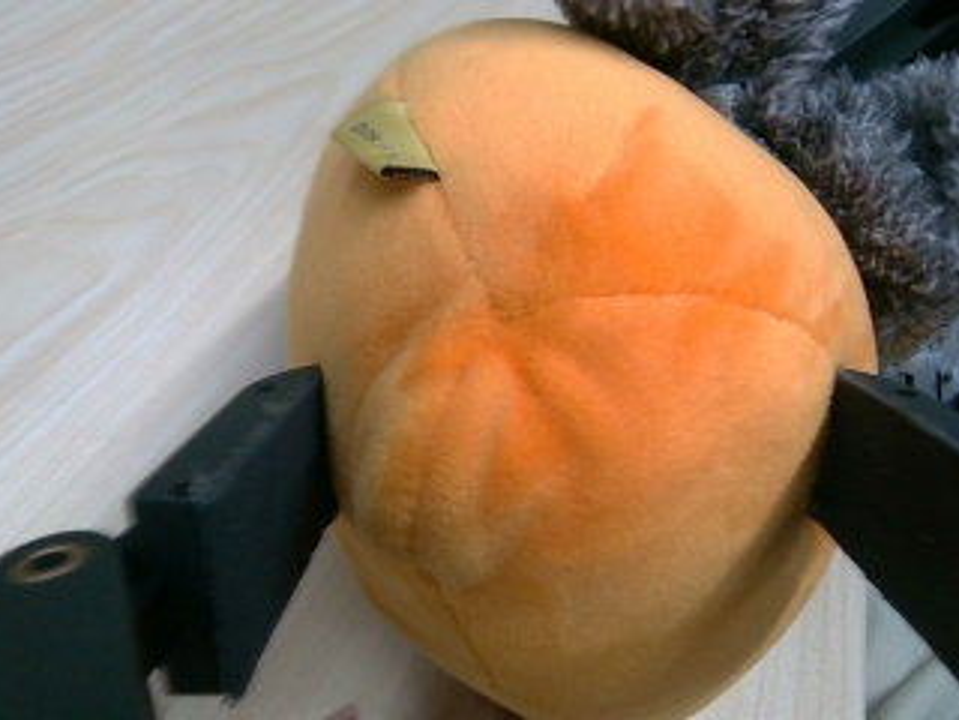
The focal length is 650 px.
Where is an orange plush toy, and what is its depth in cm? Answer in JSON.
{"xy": [579, 310], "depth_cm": 7.8}
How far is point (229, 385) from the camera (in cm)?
16.6
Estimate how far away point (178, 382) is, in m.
0.16
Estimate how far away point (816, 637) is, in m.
0.17
